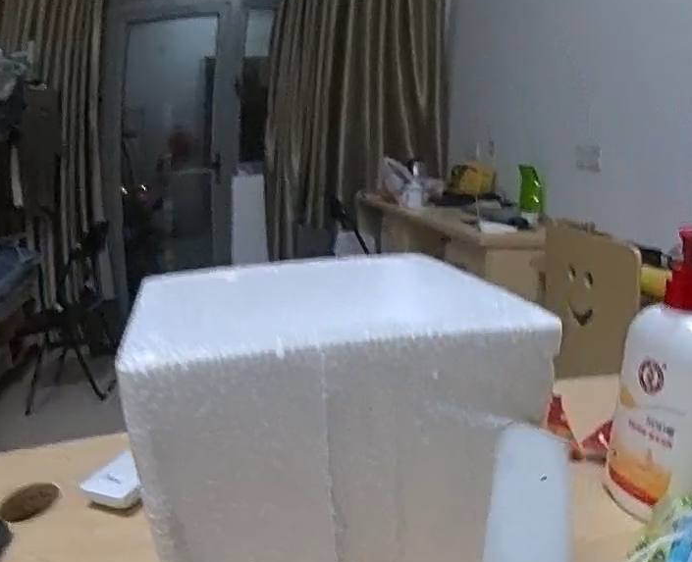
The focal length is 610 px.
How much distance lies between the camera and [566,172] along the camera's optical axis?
7.484 feet

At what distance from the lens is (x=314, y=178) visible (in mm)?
3587

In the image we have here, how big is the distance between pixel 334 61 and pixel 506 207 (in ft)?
5.221

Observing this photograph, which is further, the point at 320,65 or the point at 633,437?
the point at 320,65

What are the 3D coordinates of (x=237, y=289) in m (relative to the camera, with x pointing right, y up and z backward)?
(-0.060, -0.003, -0.334)

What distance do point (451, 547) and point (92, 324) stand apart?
122.42 inches

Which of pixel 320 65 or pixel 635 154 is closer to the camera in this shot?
pixel 635 154

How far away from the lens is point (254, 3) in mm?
3515

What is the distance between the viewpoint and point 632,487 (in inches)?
13.62

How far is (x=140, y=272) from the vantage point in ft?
12.111

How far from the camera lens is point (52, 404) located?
2572 millimetres

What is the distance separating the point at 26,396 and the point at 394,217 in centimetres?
196.1

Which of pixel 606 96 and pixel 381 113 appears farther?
pixel 381 113

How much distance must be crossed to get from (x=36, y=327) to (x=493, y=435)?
113.99 inches

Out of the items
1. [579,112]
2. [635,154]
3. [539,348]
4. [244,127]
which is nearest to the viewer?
[539,348]

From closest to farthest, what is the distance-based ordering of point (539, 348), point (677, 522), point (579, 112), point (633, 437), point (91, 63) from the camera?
point (539, 348), point (677, 522), point (633, 437), point (579, 112), point (91, 63)

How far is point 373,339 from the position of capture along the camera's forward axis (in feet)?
0.706

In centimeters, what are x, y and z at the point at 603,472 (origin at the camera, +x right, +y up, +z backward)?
(19.3, -14.1, -40.8)

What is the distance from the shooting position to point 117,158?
350.1cm

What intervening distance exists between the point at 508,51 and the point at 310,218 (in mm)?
1444

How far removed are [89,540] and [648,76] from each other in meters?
1.994

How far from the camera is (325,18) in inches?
134.88

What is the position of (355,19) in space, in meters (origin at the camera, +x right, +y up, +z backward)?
(-0.039, 1.602, -3.447)
